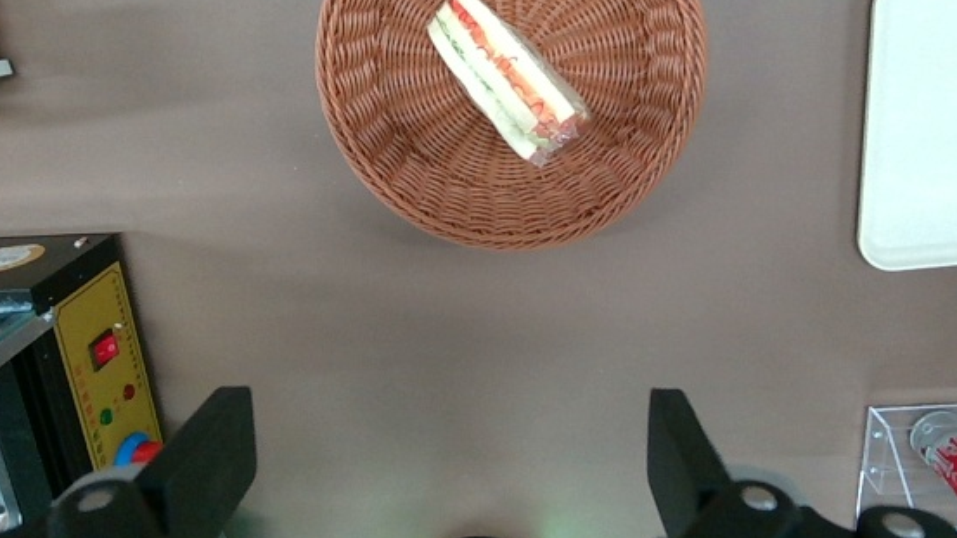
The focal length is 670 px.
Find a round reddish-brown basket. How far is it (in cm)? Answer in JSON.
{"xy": [348, 89], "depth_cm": 52.4}
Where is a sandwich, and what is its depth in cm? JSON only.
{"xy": [506, 75], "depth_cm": 46.4}
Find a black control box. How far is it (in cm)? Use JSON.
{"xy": [52, 348], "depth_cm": 50.2}
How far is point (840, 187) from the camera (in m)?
0.585
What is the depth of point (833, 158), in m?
0.578
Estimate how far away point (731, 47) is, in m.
0.551
